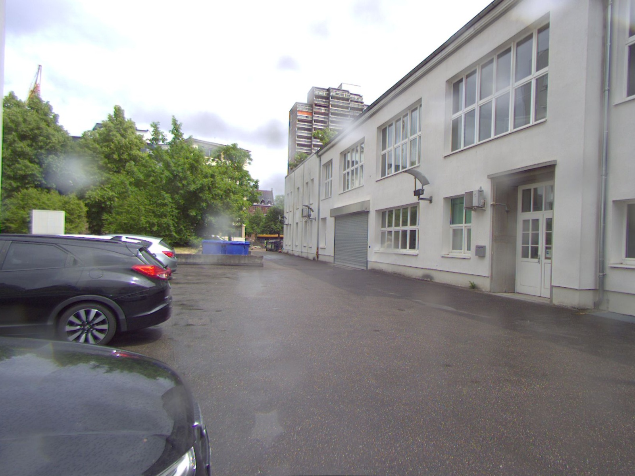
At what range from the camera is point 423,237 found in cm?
1575

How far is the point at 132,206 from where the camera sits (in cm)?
2576

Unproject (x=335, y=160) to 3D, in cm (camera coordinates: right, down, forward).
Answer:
(127, -527, 2783)

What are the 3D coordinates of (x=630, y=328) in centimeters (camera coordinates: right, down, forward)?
(683, 189, 821)

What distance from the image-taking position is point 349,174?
25801mm

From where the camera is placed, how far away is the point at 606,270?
8822 mm

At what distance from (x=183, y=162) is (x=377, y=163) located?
1336 centimetres

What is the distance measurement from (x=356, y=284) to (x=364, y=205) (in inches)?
373

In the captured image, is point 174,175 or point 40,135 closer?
point 174,175

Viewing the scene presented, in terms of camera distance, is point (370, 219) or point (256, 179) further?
point (256, 179)

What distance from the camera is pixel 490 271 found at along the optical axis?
39.3 feet

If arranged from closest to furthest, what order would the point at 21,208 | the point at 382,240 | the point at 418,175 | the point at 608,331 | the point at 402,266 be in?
the point at 608,331
the point at 418,175
the point at 402,266
the point at 382,240
the point at 21,208

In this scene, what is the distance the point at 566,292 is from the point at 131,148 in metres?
40.8

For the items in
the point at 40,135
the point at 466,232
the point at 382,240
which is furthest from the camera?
the point at 40,135

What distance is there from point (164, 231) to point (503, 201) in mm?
22534

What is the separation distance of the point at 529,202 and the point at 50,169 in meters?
39.3

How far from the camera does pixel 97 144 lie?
130 feet

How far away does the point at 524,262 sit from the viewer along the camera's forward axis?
11606mm

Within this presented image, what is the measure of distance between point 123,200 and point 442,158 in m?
20.5

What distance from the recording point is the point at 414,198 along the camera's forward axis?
16.6 metres

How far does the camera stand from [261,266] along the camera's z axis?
62.9 feet

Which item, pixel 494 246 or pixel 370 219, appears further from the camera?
pixel 370 219

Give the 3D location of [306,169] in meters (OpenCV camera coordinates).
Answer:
(-0.93, -6.05, 35.77)
